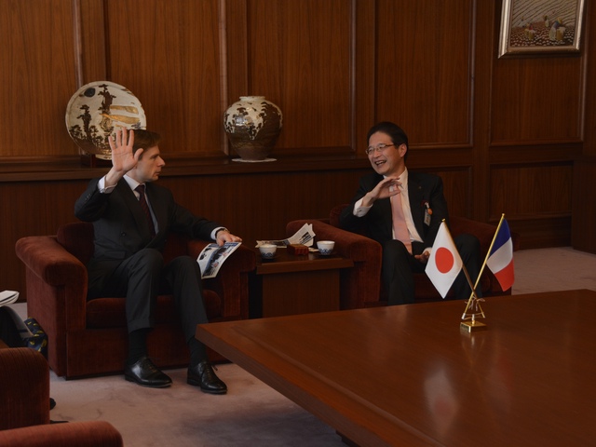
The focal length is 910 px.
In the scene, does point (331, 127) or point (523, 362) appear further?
point (331, 127)

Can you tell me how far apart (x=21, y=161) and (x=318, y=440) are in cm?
344

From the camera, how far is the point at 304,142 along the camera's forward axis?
696 cm

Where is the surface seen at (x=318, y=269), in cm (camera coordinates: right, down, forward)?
(10, 24, 468)

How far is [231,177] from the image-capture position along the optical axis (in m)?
6.23

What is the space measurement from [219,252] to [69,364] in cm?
87

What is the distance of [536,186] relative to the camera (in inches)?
310

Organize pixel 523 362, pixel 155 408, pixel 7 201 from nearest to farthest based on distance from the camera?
pixel 523 362 → pixel 155 408 → pixel 7 201

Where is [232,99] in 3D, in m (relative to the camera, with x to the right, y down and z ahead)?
(-0.48, -0.91, 6.63)

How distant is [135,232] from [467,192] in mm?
3842

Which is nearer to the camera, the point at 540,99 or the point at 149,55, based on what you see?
the point at 149,55

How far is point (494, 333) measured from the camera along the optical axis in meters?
3.34

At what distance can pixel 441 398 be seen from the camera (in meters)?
2.58

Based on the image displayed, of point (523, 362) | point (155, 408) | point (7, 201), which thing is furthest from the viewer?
point (7, 201)

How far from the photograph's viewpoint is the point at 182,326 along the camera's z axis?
4.30 m

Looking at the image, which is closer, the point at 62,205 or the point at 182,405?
the point at 182,405

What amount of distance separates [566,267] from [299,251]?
9.86 ft

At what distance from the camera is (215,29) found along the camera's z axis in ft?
21.5

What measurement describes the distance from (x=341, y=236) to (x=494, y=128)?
3244 mm

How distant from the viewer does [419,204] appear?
5.12m

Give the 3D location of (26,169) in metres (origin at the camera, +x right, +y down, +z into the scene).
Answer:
(-1.72, -0.34, 5.76)

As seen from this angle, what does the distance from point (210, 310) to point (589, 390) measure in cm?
216

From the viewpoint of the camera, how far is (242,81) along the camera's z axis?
664 centimetres
